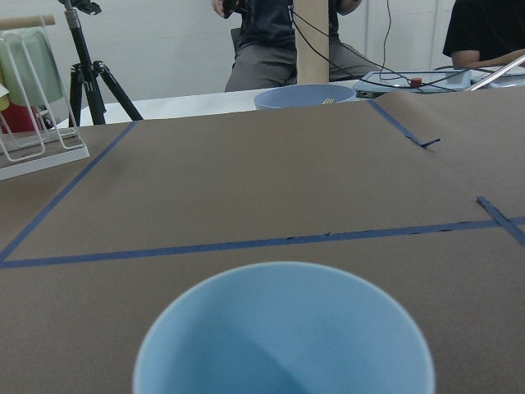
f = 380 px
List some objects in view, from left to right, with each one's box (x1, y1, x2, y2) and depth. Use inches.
- white dish rack: [0, 16, 89, 181]; 18.9 in
- black tripod: [59, 0, 143, 126]; 29.4 in
- blue plastic bowl: [254, 84, 356, 109]; 32.3 in

